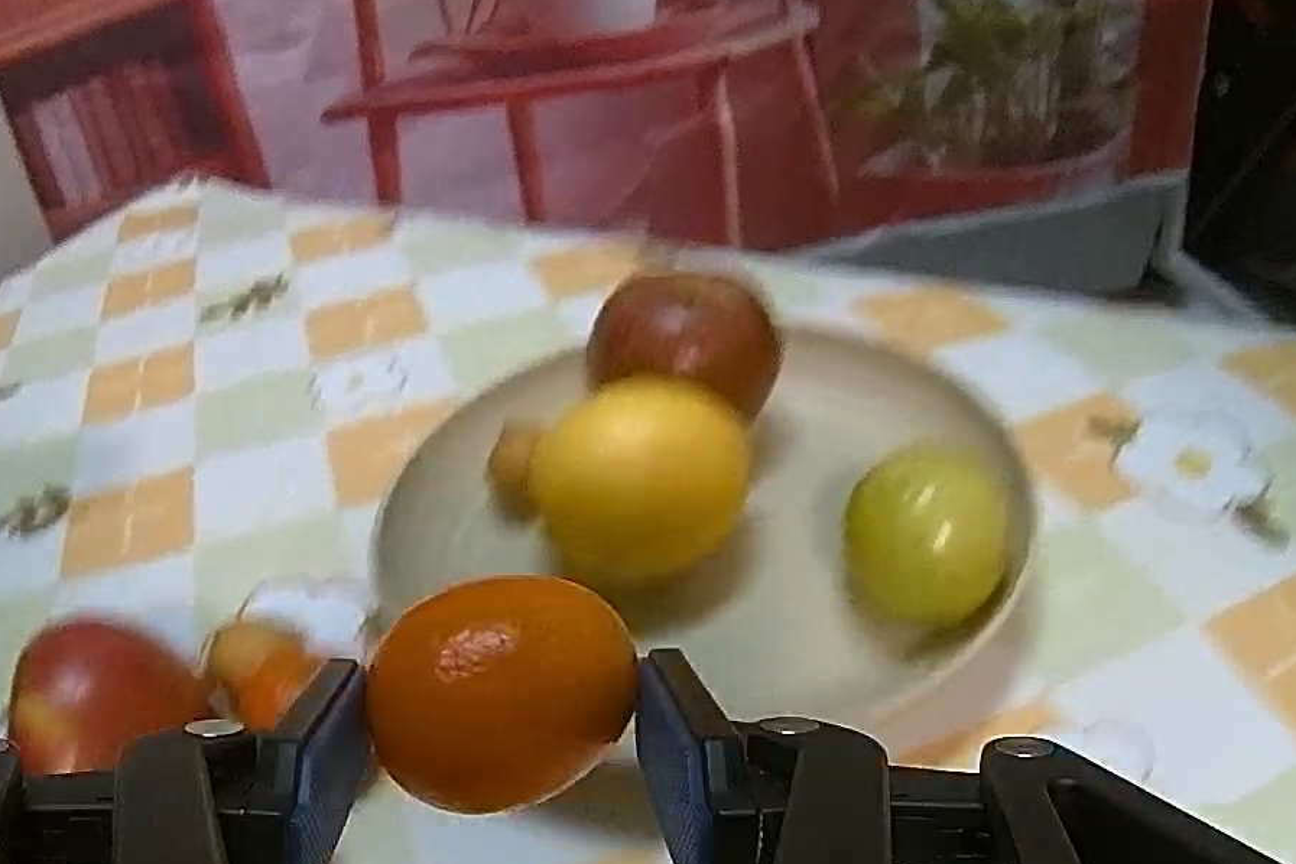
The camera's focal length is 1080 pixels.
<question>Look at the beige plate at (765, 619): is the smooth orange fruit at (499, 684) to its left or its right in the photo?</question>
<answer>left</answer>
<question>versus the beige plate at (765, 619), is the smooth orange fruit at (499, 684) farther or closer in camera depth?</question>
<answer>closer</answer>
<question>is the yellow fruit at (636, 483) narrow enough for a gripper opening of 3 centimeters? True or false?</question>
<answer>false</answer>
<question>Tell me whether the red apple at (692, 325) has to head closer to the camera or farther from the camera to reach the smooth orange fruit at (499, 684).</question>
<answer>closer</answer>
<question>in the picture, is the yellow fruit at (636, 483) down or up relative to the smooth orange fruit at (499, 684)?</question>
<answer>up</answer>
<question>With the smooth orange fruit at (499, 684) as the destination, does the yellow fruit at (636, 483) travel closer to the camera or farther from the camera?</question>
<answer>closer</answer>
